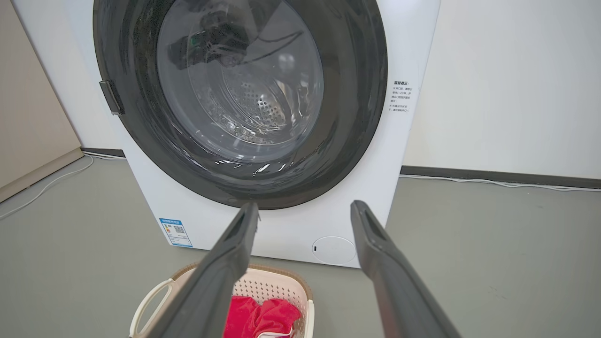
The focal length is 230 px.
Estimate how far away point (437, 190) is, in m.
1.061
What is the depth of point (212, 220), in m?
0.639
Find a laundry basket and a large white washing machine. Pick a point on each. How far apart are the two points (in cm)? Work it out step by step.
Laundry basket: at (268, 283), depth ≈ 52.1 cm
Large white washing machine: at (259, 89), depth ≈ 47.3 cm
Difference in the image plane ≈ 41.5 cm
Depth difference = 52.1 - 47.3 = 4.8 cm
Straight-line distance = √(difference in the image plane² + depth difference²) = √(41.5² + 4.8²) = 41.8 cm
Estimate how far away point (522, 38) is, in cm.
81.1
